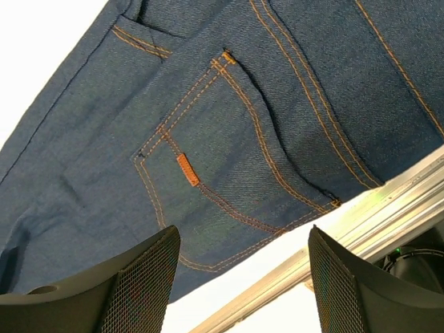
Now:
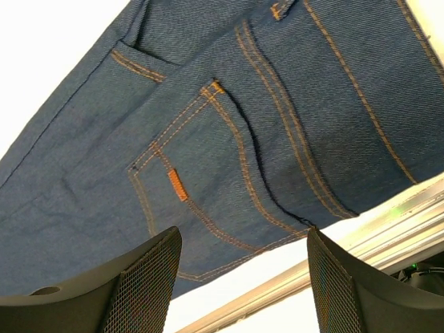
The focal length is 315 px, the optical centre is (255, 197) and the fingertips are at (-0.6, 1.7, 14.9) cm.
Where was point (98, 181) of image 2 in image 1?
[102, 174]
